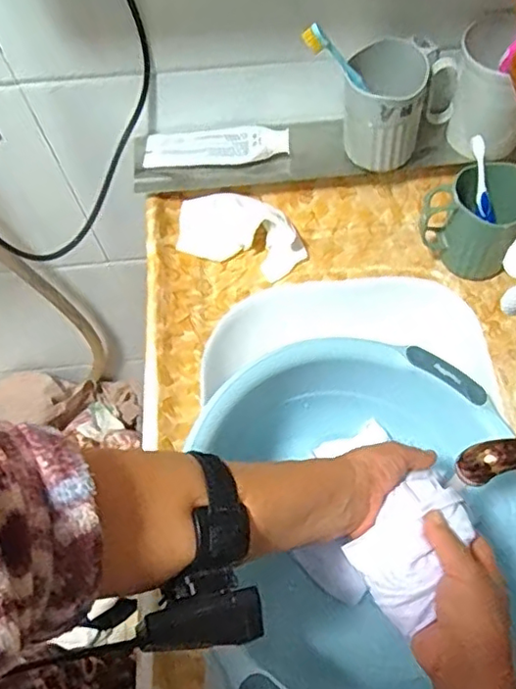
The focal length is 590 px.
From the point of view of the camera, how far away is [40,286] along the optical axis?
3.182ft

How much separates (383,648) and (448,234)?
1.482 feet

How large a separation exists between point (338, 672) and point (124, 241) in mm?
658

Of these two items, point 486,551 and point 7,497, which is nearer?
point 7,497

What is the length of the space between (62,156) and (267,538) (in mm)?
597

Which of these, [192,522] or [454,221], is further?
[454,221]

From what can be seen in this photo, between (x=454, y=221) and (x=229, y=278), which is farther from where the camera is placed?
(x=229, y=278)

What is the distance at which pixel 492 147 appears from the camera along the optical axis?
67.1 cm

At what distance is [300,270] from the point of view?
2.376 ft

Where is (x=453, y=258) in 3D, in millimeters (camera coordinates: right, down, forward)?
(230, -101, 692)

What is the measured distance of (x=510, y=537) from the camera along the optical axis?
0.560 meters

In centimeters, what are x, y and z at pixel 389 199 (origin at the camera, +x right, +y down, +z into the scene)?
(16.4, -17.9, 74.6)

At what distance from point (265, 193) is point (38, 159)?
0.983ft

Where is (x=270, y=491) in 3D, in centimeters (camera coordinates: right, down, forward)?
(0.9, 9.6, 38.3)

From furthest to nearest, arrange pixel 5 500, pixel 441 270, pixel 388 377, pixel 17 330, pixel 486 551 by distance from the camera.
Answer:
pixel 17 330 → pixel 441 270 → pixel 388 377 → pixel 486 551 → pixel 5 500

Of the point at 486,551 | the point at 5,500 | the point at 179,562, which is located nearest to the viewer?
the point at 5,500

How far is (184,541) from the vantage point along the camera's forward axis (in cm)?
32.8

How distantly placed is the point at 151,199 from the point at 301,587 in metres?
0.475

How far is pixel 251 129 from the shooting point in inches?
28.46

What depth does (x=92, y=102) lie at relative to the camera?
0.729m

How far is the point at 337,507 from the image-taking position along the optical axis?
42.2cm

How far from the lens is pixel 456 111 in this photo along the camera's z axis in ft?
2.192

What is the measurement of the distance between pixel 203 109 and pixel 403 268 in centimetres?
30.3
